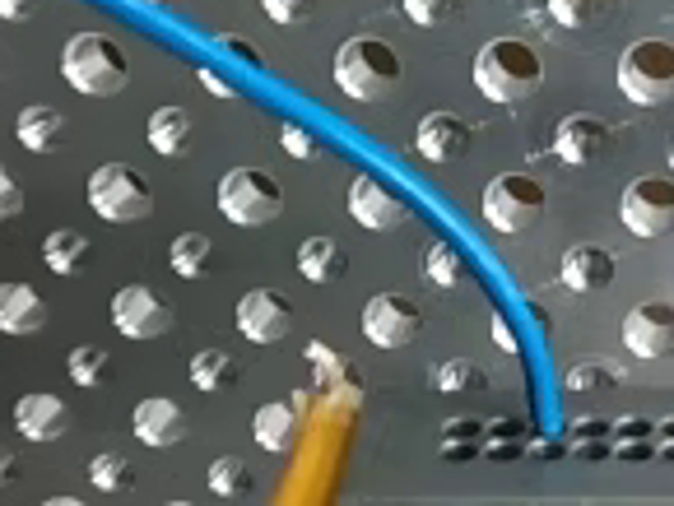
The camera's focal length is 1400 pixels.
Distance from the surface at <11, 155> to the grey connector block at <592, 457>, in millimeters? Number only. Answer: 130
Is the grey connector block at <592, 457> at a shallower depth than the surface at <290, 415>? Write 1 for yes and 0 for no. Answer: 1
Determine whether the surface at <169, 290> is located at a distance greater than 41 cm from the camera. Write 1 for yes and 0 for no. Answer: 0
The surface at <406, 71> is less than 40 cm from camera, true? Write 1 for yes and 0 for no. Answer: 1
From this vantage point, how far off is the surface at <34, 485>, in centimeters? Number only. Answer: 24.7
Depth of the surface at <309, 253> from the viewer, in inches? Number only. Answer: 8.5
